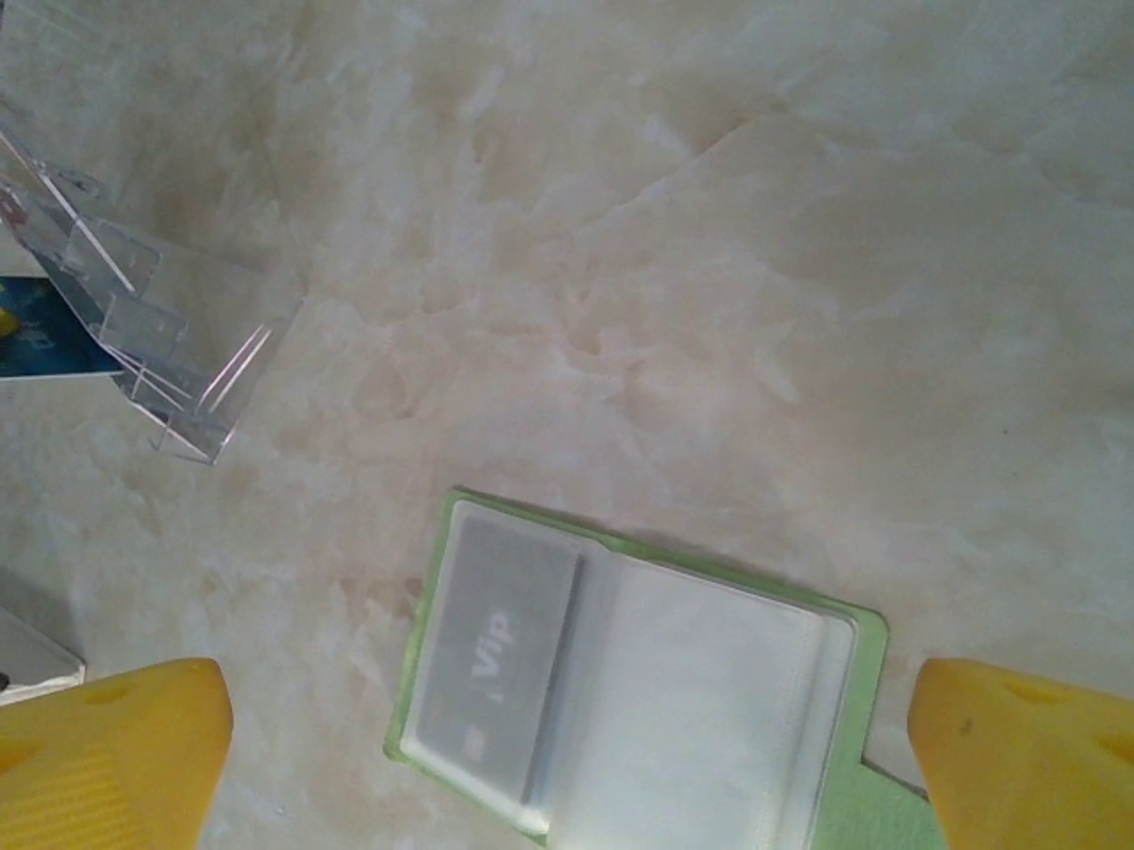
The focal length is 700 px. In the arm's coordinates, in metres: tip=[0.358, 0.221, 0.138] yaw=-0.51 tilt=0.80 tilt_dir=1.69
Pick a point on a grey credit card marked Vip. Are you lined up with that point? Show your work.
Grey credit card marked Vip: pixel (497, 664)
Where the gripper would land, going straight down: (794, 619)
Gap right in the image ≈ -0.099 m
Gap up in the image ≈ -0.019 m
Image right, in the arm's axes = (cos(yaw), sin(yaw)) = (cos(-0.51), sin(-0.51)) = (0.873, -0.488)
Image up, in the arm's axes = (-sin(yaw), cos(yaw)) = (0.488, 0.873)
Move = gap right × image right + gap up × image up = -0.099 × (0.873, -0.488) + (-0.019) × (0.488, 0.873) = (-0.096, 0.032) m
New position = tip + move = (0.358, 0.221) + (-0.096, 0.032) = (0.262, 0.253) m
Distance to move = √((-0.096)² + 0.032²) = 0.101 m
Lined up (within 0.02 m)? 0.101 ≥ 0.02, so no
